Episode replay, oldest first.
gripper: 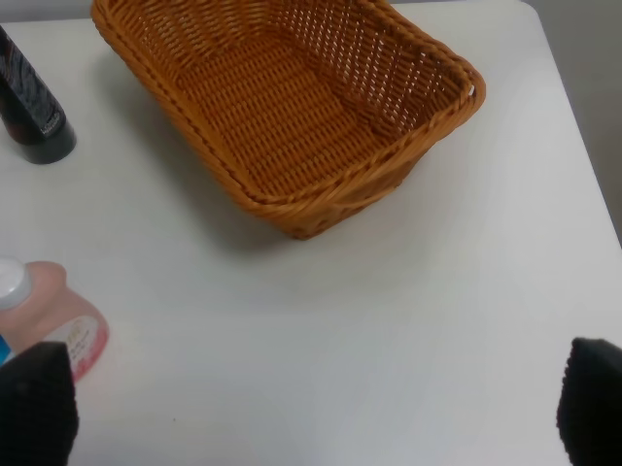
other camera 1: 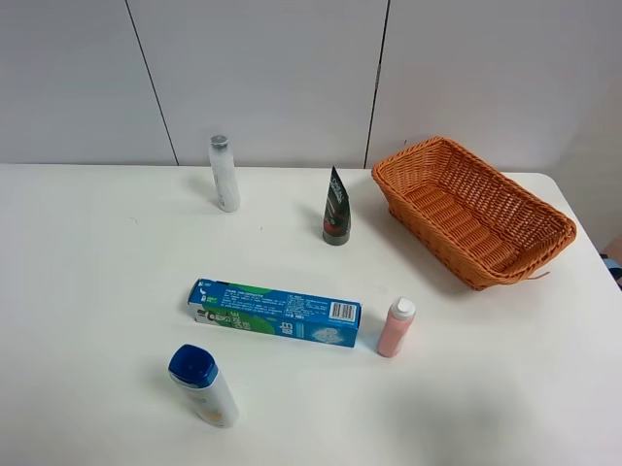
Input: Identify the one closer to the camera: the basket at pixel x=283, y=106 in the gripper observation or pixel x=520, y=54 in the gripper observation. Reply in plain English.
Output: Going with the basket at pixel x=283, y=106 in the gripper observation.
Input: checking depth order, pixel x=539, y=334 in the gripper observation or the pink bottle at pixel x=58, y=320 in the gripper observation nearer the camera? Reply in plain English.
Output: Going with the pink bottle at pixel x=58, y=320 in the gripper observation.
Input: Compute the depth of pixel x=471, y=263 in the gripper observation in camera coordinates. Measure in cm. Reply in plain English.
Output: About 45.2 centimetres.
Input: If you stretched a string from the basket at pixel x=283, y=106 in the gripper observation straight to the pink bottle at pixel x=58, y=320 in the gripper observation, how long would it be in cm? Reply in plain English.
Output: Around 26.4 centimetres, point to point.
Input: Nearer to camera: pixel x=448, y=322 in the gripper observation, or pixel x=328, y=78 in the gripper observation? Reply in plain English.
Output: Pixel x=448, y=322 in the gripper observation is nearer the lens.
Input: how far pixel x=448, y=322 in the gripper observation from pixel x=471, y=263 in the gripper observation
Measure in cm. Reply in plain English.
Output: Somewhere around 5.6 centimetres.
